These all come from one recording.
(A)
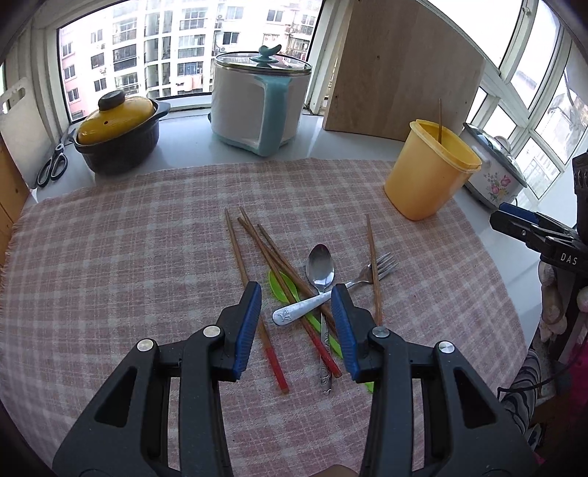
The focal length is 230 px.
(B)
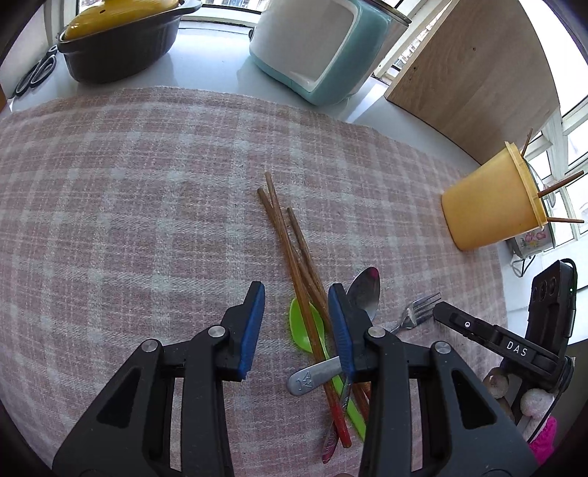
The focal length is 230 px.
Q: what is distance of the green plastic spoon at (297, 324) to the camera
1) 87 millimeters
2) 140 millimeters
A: 2
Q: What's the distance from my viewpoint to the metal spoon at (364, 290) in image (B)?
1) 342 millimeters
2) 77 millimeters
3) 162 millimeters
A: 3
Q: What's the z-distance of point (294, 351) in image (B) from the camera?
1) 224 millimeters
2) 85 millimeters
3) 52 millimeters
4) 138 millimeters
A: 4
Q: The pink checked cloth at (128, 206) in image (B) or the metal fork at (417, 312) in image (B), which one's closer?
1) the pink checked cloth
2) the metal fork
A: 1
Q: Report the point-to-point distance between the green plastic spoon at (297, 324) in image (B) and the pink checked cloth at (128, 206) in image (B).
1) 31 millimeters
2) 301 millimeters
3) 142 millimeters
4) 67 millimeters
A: 3
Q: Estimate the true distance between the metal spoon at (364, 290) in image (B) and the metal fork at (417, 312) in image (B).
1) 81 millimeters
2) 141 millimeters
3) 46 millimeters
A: 1
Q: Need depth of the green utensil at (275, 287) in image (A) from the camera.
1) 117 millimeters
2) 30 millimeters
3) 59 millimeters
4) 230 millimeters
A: 4
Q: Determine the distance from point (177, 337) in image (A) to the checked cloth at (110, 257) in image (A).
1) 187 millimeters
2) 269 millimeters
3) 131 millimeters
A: 3
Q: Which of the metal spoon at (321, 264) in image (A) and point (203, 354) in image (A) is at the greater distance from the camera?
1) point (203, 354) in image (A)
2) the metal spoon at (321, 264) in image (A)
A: 2
